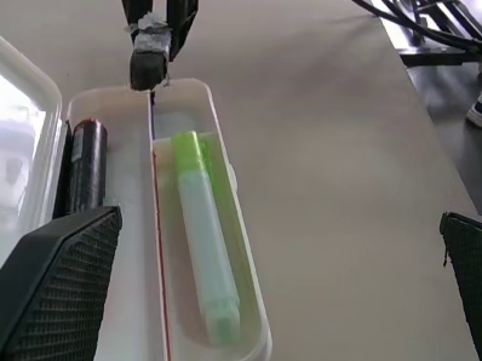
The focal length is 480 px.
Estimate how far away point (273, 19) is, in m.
0.41
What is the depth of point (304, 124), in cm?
30.4
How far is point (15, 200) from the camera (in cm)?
21.6
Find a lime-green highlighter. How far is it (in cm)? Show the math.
Pixel: (214, 279)
Opposite edges: (187, 242), (222, 235)
Apparent span = sqrt((222 - 187)**2 + (242 - 235)**2) = 36 px
True span ~ 1.7 cm
Depth = focal length * true span / apparent span = 480 * 1.7 / 36 = 22.7 cm
